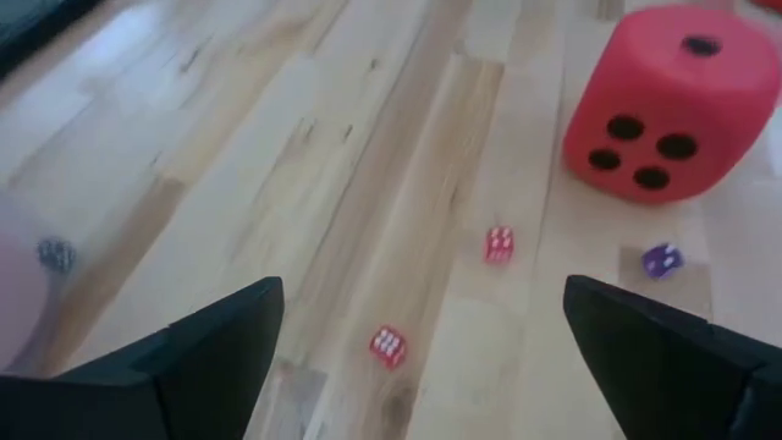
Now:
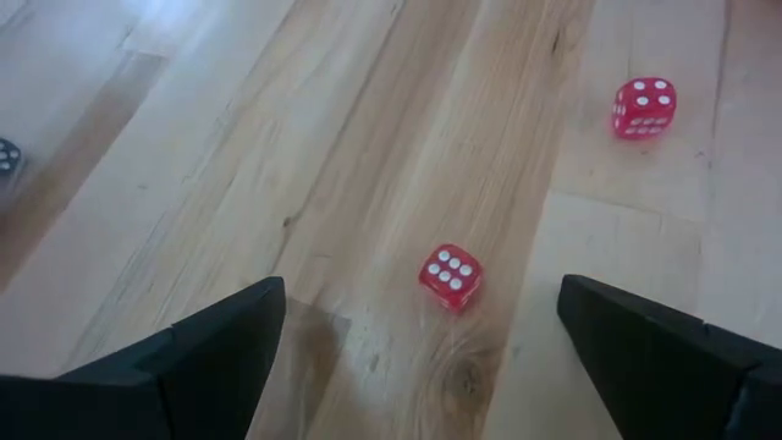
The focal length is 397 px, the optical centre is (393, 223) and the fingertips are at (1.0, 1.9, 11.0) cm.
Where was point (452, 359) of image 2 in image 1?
[388, 396]
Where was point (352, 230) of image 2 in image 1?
[327, 315]
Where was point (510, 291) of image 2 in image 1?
[421, 355]
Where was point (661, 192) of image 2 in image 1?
[507, 297]
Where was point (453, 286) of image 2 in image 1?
[389, 352]
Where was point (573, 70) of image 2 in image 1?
[462, 216]
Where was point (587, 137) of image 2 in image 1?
[469, 260]
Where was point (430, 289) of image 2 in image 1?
[375, 353]
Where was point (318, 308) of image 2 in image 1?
[305, 368]
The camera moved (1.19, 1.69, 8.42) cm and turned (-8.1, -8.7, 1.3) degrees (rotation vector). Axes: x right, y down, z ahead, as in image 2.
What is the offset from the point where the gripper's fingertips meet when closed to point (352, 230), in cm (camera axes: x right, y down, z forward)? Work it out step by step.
Same point in image 1: (327, 315)
Lens distortion: small
With the camera's turn undone = (327, 315) rotated by (8.1, 8.7, -1.3) degrees = (390, 257)
Shift in x = 390 - 352 = 38 px
Pixels from centre = 390 - 393 = -3 px
Depth = (focal length · move right - pixels from centre · move ahead) / shift = (397 · 1.19 - (-3) · 8.42) / 38 = (472.43 - (-25.26)) / 38 = 497.69 / 38 = 13.1 cm
Right of the camera = (x - centre x) · depth / focal length = (352 - 393) · 13.1 / 397 = -1.4 cm
Down from the camera = (y - centre y) · depth / focal length = (230 - 223) · 13.1 / 397 = 0.2 cm
From the fingertips = (right, down, depth) - fingertips = (-1.4, 0.2, 13.1) - (1.0, 1.9, 11.0) = (-2.4, -1.7, 2.1) cm
Would the fingertips close on that exact spot? no
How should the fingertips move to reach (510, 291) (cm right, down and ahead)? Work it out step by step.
Same point in image 1: (421, 355)
Lens distortion: small
With the camera's turn undone = (421, 355) rotated by (8.1, 8.7, -1.3) degrees = (483, 296)
Shift in x = 483 - 510 = -27 px
Pixels from centre = 483 - 393 = 90 px
Depth = (focal length · move right - pixels from centre · move ahead) / shift = (397 · 1.19 - 90 · 8.42) / (-27) = (472.43 - 757.8) / (-27) = -285.37 / (-27) = 10.6 cm
Right of the camera = (x - centre x) · depth / focal length = (510 - 393) · 10.6 / 397 = 3.1 cm
Down from the camera = (y - centre y) · depth / focal length = (291 - 223) · 10.6 / 397 = 1.8 cm
From the fingertips = (right, down, depth) - fingertips = (3.1, 1.8, 10.6) - (1.0, 1.9, 11.0) = (2.1, -0.1, -0.4) cm
Would the fingertips close on that exact spot? maybe
